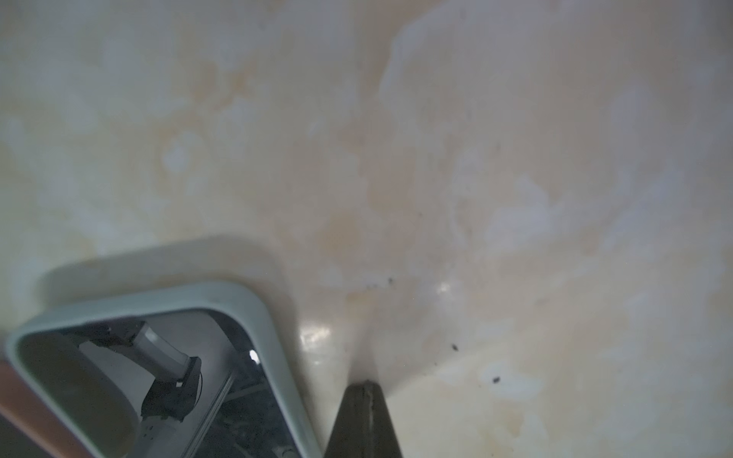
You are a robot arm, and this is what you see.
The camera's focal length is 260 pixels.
The table phone at (254, 313) lies at roughly 80 mm from the camera.
The depth of the point at (609, 284) is 79 mm.
The estimated depth of the point at (457, 265) from the camera is 76 mm.
The distance between the lens and the point at (294, 233) is 71 mm.
A straight line from the table phone at (254, 313) to the point at (306, 325) would be 16 mm long.
